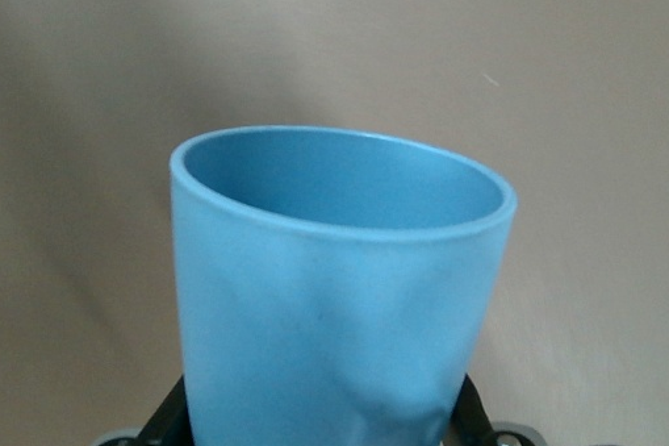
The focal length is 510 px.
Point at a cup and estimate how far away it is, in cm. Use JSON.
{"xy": [339, 251], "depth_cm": 9.2}
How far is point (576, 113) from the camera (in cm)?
29.4
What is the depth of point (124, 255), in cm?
30.4
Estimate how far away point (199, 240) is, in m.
0.101
